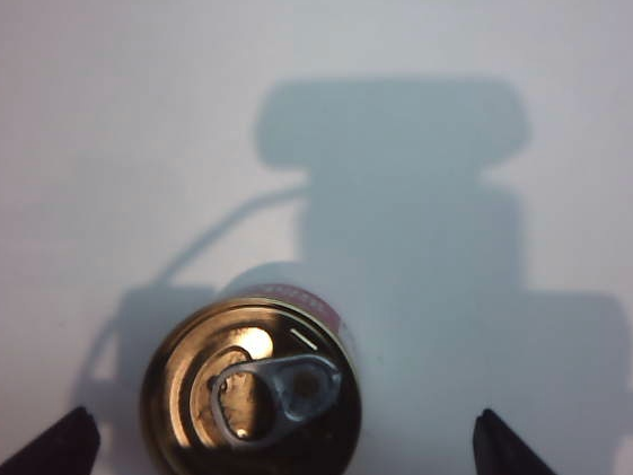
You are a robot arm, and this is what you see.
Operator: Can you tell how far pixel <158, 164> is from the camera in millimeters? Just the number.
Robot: 167
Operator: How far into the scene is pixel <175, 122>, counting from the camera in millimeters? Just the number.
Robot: 166
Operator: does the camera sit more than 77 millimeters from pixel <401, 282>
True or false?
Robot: True
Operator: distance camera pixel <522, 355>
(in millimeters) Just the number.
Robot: 159
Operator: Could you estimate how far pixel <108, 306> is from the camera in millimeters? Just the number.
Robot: 168
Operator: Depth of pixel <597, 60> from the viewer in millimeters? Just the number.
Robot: 157
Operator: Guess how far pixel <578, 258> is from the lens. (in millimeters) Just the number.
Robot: 158
